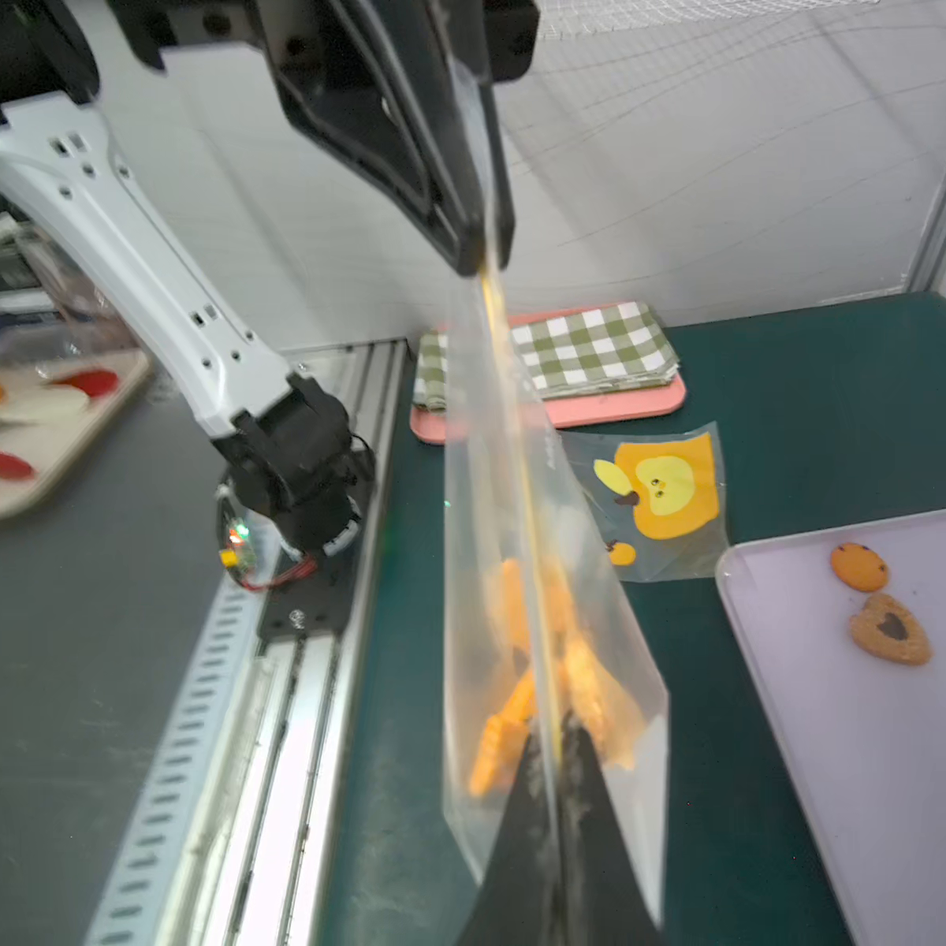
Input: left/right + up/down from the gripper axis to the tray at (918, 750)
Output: The gripper should go 23.9 centimetres right and 22.8 centimetres down.
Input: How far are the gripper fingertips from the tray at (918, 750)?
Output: The tray at (918, 750) is 37.3 centimetres away.
